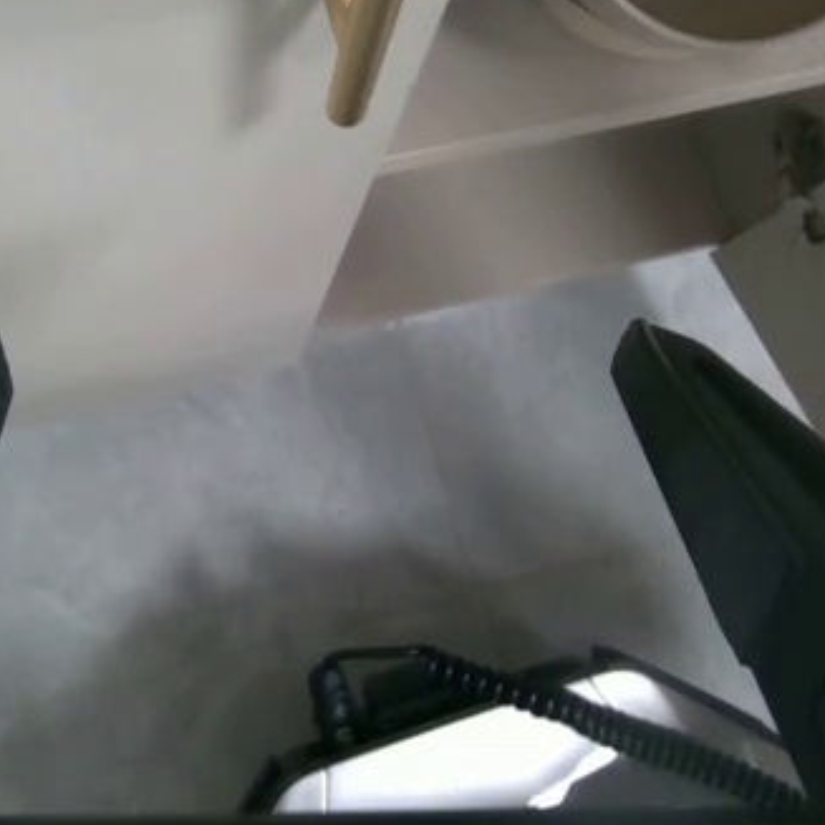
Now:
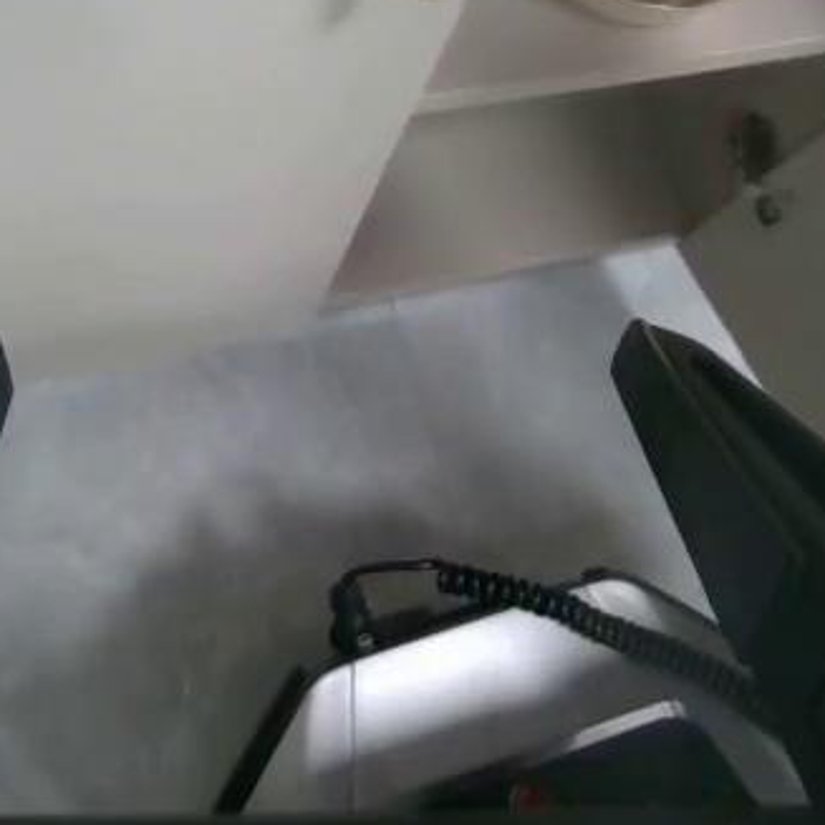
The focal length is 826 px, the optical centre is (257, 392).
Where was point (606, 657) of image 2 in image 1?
[605, 759]
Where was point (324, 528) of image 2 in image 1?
[321, 567]
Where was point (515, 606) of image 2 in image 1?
[508, 705]
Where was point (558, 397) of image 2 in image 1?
[579, 417]
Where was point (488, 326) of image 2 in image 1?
[502, 341]
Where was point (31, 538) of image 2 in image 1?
[13, 584]
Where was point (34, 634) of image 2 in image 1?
[19, 683]
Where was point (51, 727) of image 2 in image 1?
[40, 777]
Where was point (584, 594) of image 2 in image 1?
[587, 688]
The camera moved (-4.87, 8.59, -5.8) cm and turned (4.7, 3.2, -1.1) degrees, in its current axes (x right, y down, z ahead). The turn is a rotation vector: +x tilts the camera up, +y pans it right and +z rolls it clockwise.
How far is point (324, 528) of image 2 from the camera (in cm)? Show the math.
Same point in image 1: (321, 567)
Lens distortion: small
Corrected for the turn = (321, 567) rotated by (-4.7, -3.2, 1.1) degrees = (271, 639)
Shift in y = 639 − 528 = 111 px
Pixels from centre = 639 − 392 = 247 px
Depth = (focal length × move down − pixels from centre × move ahead) / shift = (826 × 8.59 − 247 × (-5.8)) / 111 = (7095.34 − (-1432.6)) / 111 = 8527.94 / 111 = 76.8 cm
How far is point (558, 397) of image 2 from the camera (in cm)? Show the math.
Same point in image 1: (579, 417)
Lens distortion: small
Corrected for the turn = (579, 417) rotated by (-4.7, -3.2, 1.1) degrees = (528, 490)
Shift in y = 490 − 397 = 93 px
Pixels from centre = 490 − 392 = 98 px
Depth = (focal length × move down − pixels from centre × move ahead) / shift = (826 × 8.59 − 98 × (-5.8)) / 93 = (7095.34 − (-568.4)) / 93 = 7663.74 / 93 = 82.4 cm
